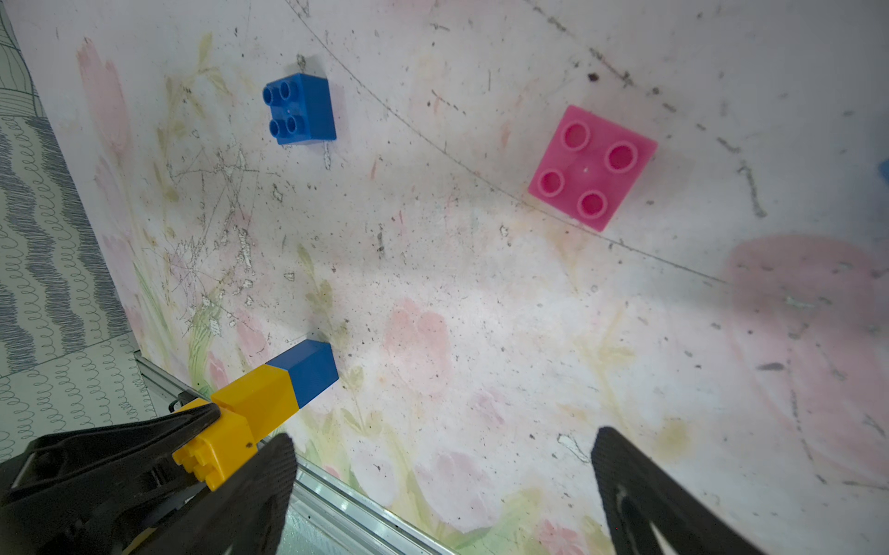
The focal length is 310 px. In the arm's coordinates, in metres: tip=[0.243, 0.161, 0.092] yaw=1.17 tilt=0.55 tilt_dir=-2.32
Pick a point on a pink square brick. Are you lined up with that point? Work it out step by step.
Pink square brick: at (597, 157)
Spot straight below the gripper: (521, 333)
Gap right in the image ≈ 0.028 m
Gap up in the image ≈ 0.080 m
Image right, in the arm's axes = (cos(yaw), sin(yaw)) = (cos(1.17), sin(1.17)) = (0.390, 0.921)
Image up, in the arm's axes = (-sin(yaw), cos(yaw)) = (-0.921, 0.390)
Move = gap right * image right + gap up * image up = 0.028 * (0.390, 0.921) + 0.080 * (-0.921, 0.390) = (-0.063, 0.057) m
Goal = tip + move = (0.243, 0.161) + (-0.063, 0.057) = (0.180, 0.218) m
Length of the move = sqrt((-0.063)^2 + 0.057^2) = 0.085 m
Lined up (within 0.02 m)? 0.085 >= 0.02, so no
